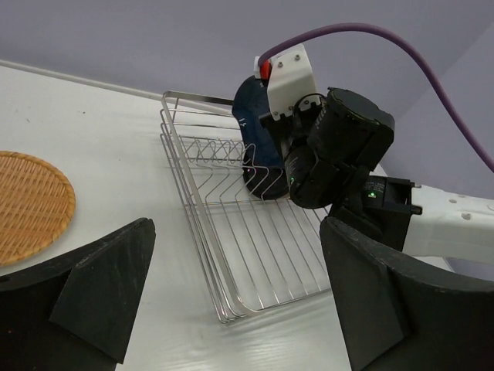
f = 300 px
After exchanging the two side halves of this picture, would the right half contain the orange woven plate at pixel <36, 193>?
Answer: yes
If this photo were rotated a quarter turn clockwise, which part would the orange woven plate at pixel <36, 193> end up in, bottom or top?
Answer: top
